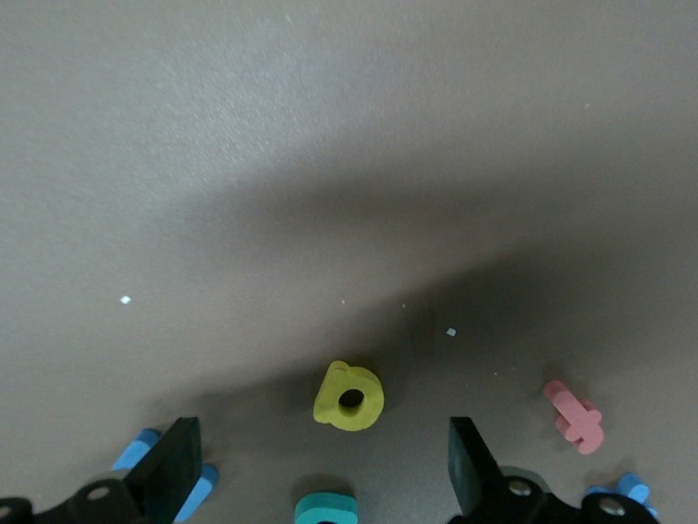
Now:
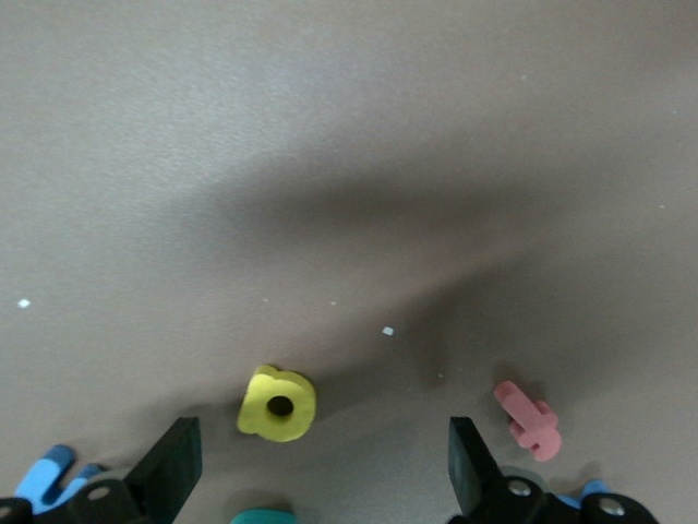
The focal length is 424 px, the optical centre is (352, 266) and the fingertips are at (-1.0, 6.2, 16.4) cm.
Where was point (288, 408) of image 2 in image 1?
[358, 400]
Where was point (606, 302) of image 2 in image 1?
[635, 300]
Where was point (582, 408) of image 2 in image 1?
[623, 406]
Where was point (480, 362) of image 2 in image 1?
[531, 362]
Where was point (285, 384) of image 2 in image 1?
[357, 379]
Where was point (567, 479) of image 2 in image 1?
[604, 472]
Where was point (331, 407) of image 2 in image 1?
[396, 400]
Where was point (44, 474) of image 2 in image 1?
[137, 453]
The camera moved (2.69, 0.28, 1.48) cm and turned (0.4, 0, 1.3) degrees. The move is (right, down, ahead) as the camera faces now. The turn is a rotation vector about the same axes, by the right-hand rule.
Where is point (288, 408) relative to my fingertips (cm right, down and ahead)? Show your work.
In image 1: (358, 400)
Lens distortion: small
Without the rotation = (358, 400) rotated by (-0.4, 0, -1.3) degrees = (361, 403)
Disparity in x = 361 - 288 = 73 px
Pixels from centre = 361 - 352 = 9 px
Depth = (focal length * move right - pixels from centre * move ahead) / disparity = (424 * 2.69 - 9 * 1.48) / 73 = (1140.56 - 13.32) / 73 = 1127.24 / 73 = 15.4 cm
Right of the camera = (x - centre x) * depth / focal length = (288 - 352) * 15.4 / 424 = -2.3 cm
Down from the camera = (y - centre y) * depth / focal length = (408 - 266) * 15.4 / 424 = 5.2 cm
From the fingertips = (right, down, depth) - fingertips = (-2.3, 5.2, 15.4) - (-1.0, 6.2, 16.4) = (-1.3, -1.0, -1.0) cm
Is that point where the fingertips would close? maybe
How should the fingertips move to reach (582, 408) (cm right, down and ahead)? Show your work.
In image 1: (623, 406)
Lens distortion: small
Without the rotation = (623, 406) rotated by (-0.4, 0, -1.3) degrees = (627, 403)
Disparity in x = 627 - 582 = 45 px
Pixels from centre = 627 - 352 = 275 px
Depth = (focal length * move right - pixels from centre * move ahead) / disparity = (424 * 2.69 - 275 * 1.48) / 45 = (1140.56 - 407) / 45 = 733.56 / 45 = 16.3 cm
Right of the camera: about 9.0 cm
Down from the camera: about 5.5 cm
From the fingertips = (right, down, depth) - fingertips = (9.0, 5.5, 16.3) - (-1.0, 6.2, 16.4) = (10.0, -0.7, -0.1) cm
Is that point where the fingertips would close? no
